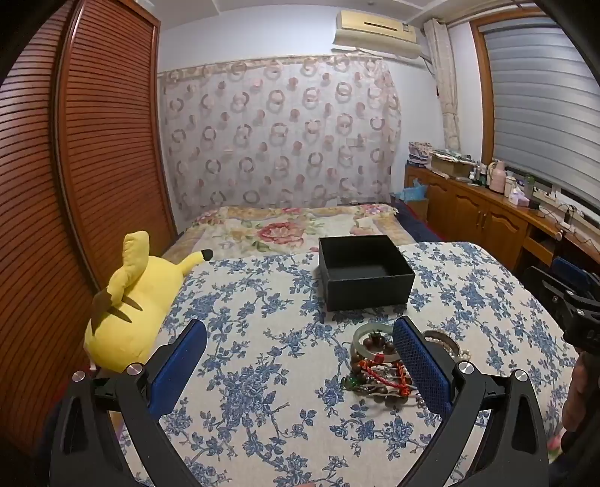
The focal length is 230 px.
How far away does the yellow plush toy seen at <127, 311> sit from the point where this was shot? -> 0.44 m, roughly.
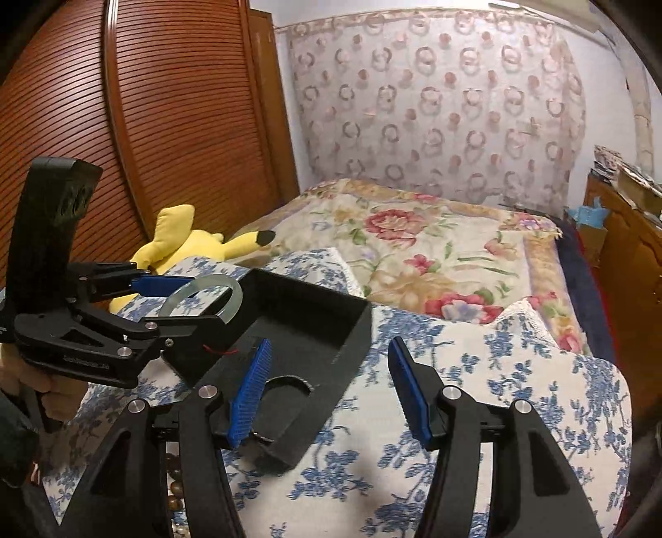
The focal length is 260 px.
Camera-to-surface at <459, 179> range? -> 1.64 m or so.
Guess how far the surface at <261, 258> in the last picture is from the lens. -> Estimated at 0.82 m.
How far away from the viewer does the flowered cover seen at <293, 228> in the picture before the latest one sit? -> That's 1.30 m.
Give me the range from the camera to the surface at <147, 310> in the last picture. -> Somewhere near 0.31 m.
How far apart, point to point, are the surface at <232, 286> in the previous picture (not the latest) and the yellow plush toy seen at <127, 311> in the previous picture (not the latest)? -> Around 0.32 m, point to point.
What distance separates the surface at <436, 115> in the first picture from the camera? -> Roughly 1.82 m.
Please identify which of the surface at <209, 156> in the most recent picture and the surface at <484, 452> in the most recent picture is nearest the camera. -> The surface at <484, 452> in the most recent picture.
